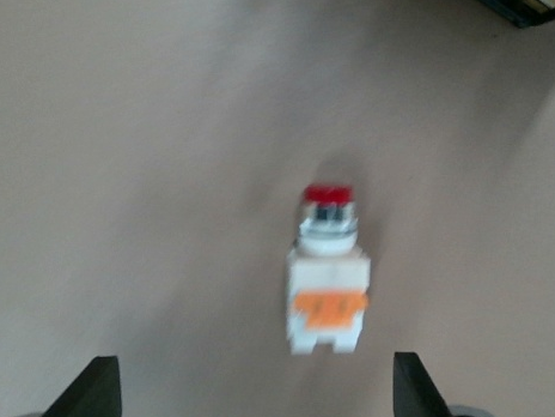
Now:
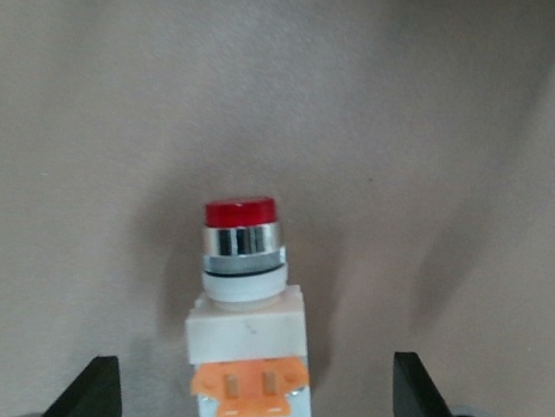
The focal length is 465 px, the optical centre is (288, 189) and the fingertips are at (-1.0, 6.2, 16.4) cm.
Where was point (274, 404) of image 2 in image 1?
[342, 321]
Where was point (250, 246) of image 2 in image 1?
[335, 216]
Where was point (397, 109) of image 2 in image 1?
[432, 133]
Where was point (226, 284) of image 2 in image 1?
[317, 239]
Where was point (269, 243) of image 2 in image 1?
[348, 216]
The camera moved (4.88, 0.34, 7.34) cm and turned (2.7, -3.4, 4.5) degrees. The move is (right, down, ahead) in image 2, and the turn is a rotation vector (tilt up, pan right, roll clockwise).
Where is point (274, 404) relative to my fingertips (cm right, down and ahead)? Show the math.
Match in image 1: (342, 321)
Lens distortion: small
Corrected for the turn = (342, 321) rotated by (-2.7, 3.4, -4.5) degrees = (383, 340)
Disparity in x = 383 − 274 = 109 px
Pixels from centre = 383 − 288 = 95 px
Depth = (focal length × move right − pixels from centre × move ahead) ÷ disparity = (465 × 4.88 − 95 × 7.34) ÷ 109 = (2269.2 − 697.3) ÷ 109 = 1571.9 ÷ 109 = 14.4 cm
Right of the camera = (x − centre x) × depth ÷ focal length = (274 − 288) × 14.4 ÷ 465 = -0.4 cm
Down from the camera = (y − centre y) × depth ÷ focal length = (404 − 189) × 14.4 ÷ 465 = 6.7 cm
Offset = (right, down, depth) − fingertips = (-0.4, 6.7, 14.4) − (-1.0, 6.2, 16.4) = (0.6, 0.5, -2.0) cm
If I closed now, would that point be between the fingertips? yes
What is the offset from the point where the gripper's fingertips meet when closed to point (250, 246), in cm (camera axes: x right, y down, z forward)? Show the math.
Match in image 1: (335, 216)
Lens distortion: small
Corrected for the turn = (335, 216) rotated by (-2.7, 3.4, -4.5) degrees = (366, 233)
Disparity in x = 366 − 250 = 116 px
Pixels from centre = 366 − 288 = 78 px
Depth = (focal length × move right − pixels from centre × move ahead) ÷ disparity = (465 × 4.88 − 78 × 7.34) ÷ 116 = (2269.2 − 572.52) ÷ 116 = 1696.68 ÷ 116 = 14.6 cm
Right of the camera = (x − centre x) × depth ÷ focal length = (250 − 288) × 14.6 ÷ 465 = -1.2 cm
Down from the camera = (y − centre y) × depth ÷ focal length = (246 − 189) × 14.6 ÷ 465 = 1.8 cm
Offset = (right, down, depth) − fingertips = (-1.2, 1.8, 14.6) − (-1.0, 6.2, 16.4) = (-0.2, -4.4, -1.8) cm
If I closed now, would that point be between the fingertips? no
